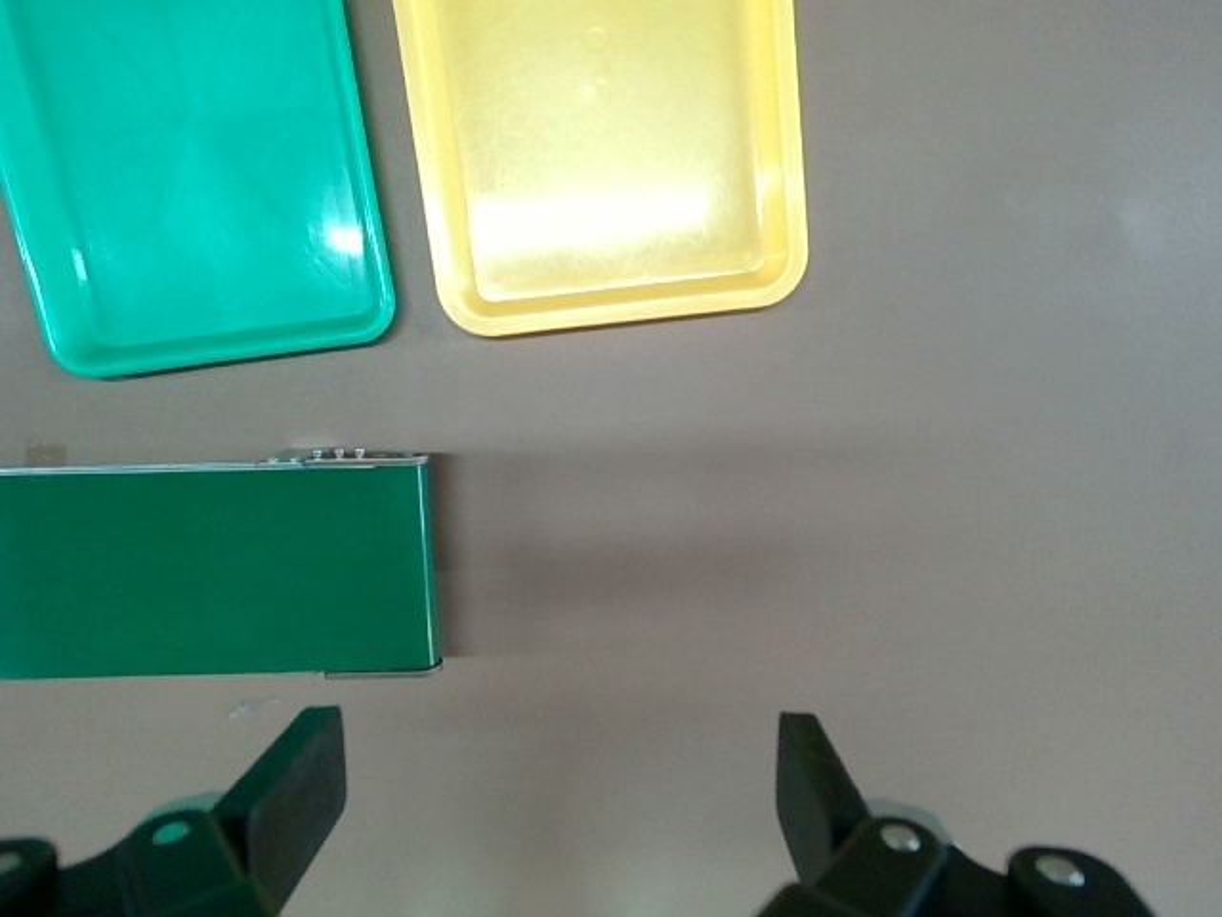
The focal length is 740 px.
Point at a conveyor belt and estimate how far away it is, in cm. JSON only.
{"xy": [210, 570], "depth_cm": 51.0}
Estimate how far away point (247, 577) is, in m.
0.51
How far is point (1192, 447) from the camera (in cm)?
58.3
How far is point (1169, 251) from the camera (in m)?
0.55
